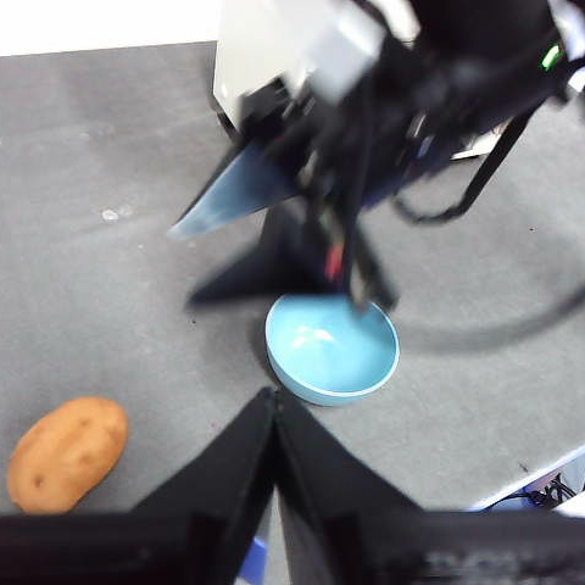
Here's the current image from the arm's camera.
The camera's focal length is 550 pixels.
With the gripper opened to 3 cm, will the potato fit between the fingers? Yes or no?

no

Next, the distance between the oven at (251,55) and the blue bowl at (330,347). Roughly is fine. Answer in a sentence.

Measured point to point, the oven and the blue bowl are 34 cm apart.

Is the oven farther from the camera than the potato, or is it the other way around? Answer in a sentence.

As for the oven and the potato, the farther away is the oven.

